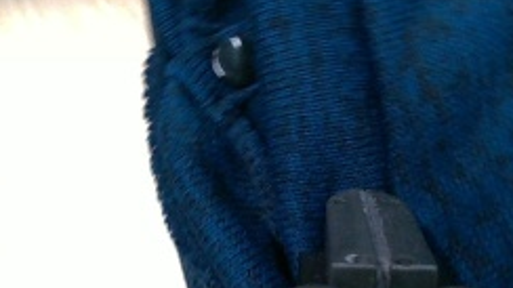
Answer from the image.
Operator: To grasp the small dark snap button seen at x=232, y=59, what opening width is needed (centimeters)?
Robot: 1.3 centimeters.
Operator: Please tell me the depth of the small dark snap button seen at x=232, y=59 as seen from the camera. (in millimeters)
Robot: 138 millimeters.
